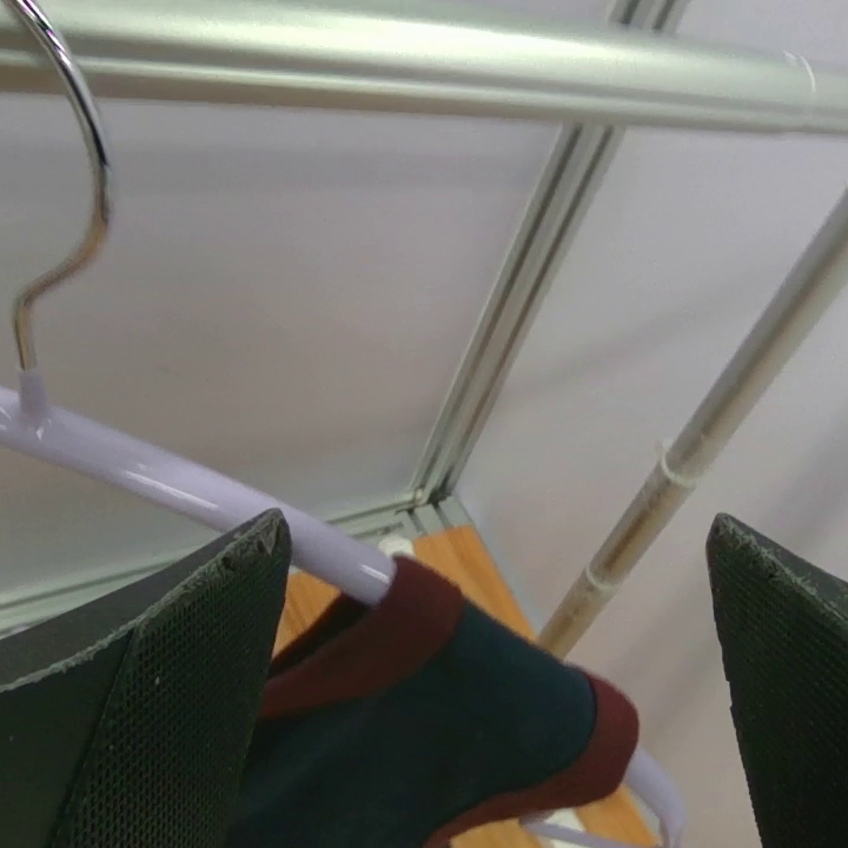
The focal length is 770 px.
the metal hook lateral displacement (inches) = 2.4 left
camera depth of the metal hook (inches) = 4.0
